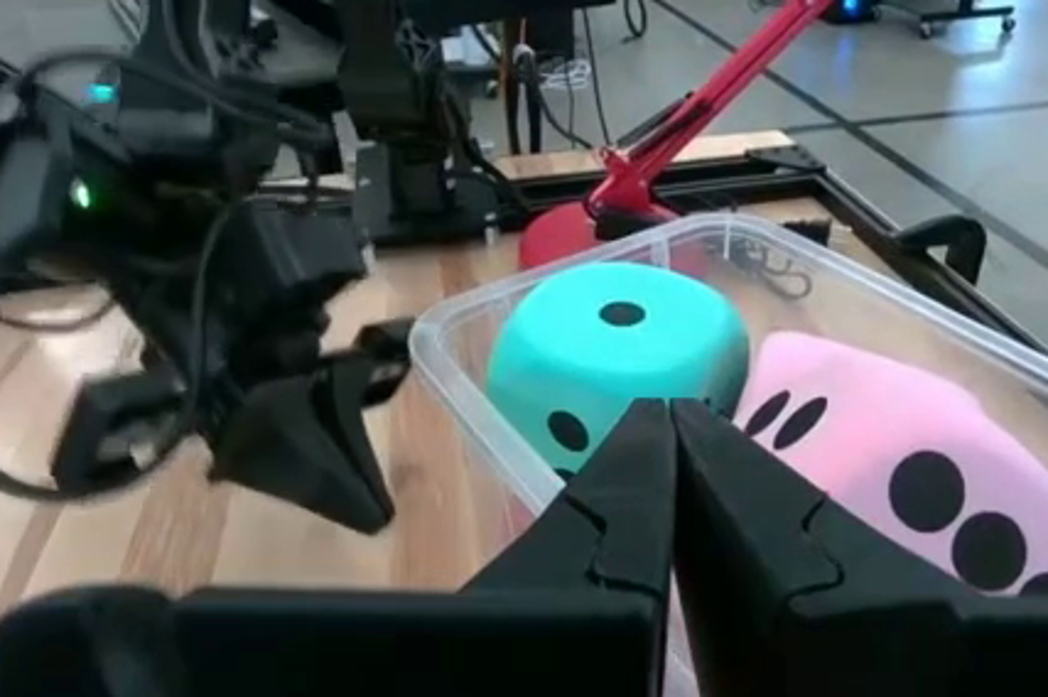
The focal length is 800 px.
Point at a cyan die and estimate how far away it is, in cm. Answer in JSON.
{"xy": [622, 335], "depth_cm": 27.7}
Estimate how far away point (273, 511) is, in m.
0.434
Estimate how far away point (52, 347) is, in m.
0.574
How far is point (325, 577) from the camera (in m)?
0.396
